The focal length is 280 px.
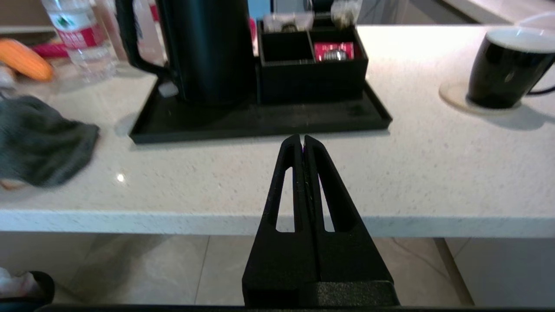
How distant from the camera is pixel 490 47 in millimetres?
385

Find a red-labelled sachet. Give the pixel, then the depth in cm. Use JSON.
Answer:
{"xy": [331, 46], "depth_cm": 47.4}

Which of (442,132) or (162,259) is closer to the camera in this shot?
(442,132)

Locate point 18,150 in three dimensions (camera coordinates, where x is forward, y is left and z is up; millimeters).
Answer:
(326, 303, 10)

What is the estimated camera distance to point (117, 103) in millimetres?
462

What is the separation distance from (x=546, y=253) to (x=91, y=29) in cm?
108.9

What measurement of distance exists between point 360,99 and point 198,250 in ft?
3.356

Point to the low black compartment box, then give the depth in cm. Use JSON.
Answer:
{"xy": [310, 72], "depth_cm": 42.9}

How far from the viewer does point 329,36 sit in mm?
476

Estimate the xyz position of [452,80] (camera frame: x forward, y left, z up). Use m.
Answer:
(0.480, -0.303, 0.135)

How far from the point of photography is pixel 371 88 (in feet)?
1.462

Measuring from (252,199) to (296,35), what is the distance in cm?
29.8

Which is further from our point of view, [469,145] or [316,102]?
[316,102]

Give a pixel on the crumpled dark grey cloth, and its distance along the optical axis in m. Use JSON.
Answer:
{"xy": [39, 143], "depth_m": 0.345}

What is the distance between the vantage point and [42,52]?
1.850ft

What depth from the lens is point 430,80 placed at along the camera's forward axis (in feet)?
1.590

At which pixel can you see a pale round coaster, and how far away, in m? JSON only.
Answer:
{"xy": [453, 93], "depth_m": 0.453}

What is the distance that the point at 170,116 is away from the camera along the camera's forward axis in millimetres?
425

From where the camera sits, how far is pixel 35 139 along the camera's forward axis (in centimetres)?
34.4

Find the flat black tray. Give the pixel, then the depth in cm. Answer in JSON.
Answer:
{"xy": [260, 121], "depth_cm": 41.3}

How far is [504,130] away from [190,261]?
1.140 meters

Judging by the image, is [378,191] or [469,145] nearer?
[378,191]

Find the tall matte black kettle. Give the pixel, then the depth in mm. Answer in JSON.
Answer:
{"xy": [208, 47], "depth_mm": 390}
